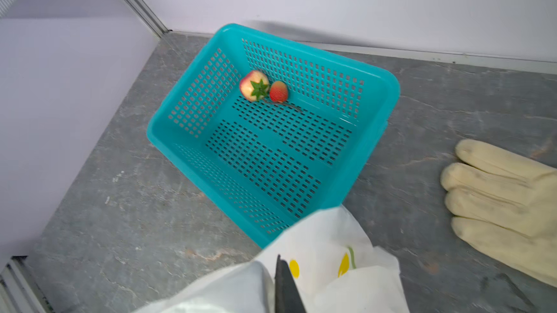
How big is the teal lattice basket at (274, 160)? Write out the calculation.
Physical span ≈ 26.2 cm
Edges: (214, 202), (327, 52)
Apparent span = sqrt((327 - 214)^2 + (202 - 52)^2) = 188 px
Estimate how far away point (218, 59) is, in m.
0.443
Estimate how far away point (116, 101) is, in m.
0.649
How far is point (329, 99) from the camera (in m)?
0.376
